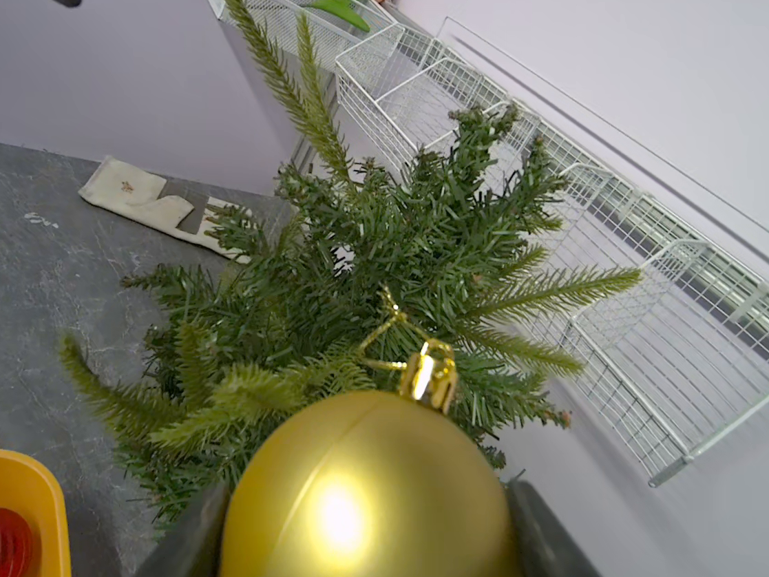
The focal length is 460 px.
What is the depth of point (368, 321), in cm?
25.6
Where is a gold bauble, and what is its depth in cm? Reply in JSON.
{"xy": [372, 567], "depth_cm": 6.5}
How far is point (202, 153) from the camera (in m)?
0.836
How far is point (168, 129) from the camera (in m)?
0.783
